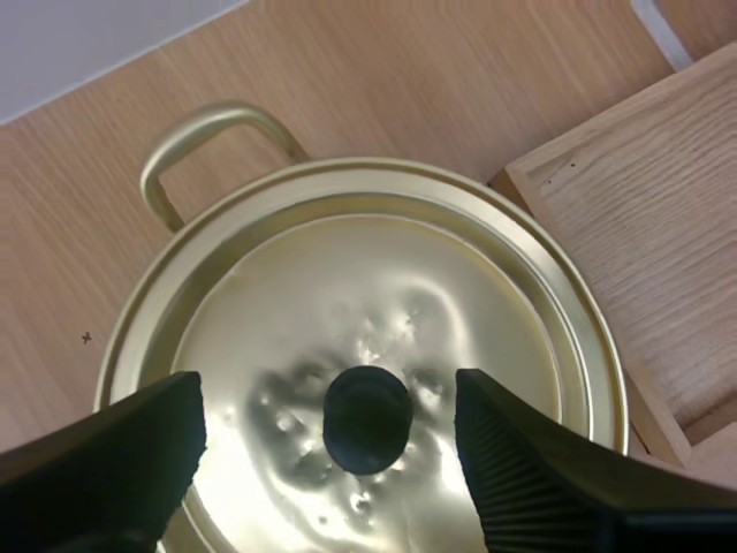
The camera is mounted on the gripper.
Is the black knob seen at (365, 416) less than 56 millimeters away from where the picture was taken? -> no
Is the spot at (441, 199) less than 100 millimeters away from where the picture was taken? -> no
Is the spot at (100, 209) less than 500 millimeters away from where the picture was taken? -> yes
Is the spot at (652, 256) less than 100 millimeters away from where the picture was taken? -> no
